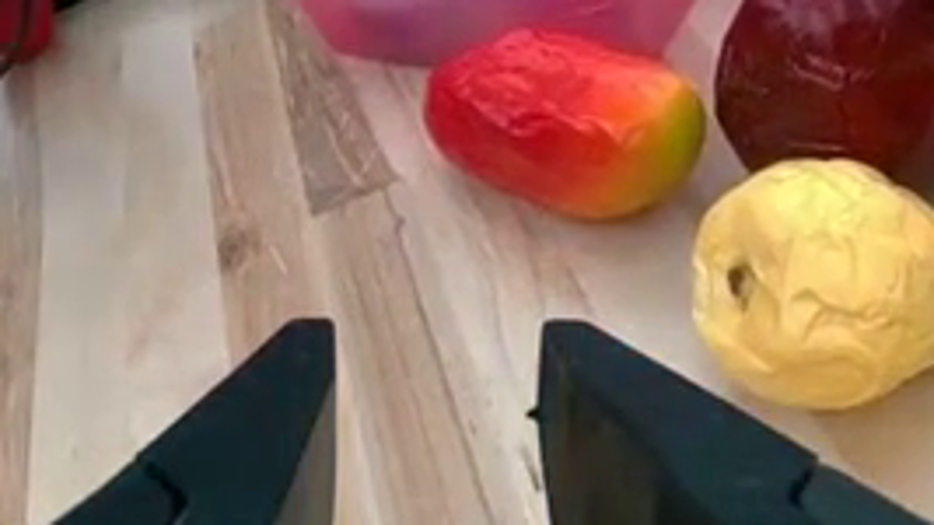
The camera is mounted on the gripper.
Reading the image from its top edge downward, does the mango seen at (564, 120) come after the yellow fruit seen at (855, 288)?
no
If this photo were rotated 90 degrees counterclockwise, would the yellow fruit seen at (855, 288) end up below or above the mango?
above
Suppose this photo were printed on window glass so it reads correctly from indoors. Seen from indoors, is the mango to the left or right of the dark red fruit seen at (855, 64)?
left
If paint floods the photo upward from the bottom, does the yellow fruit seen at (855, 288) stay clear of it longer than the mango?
no
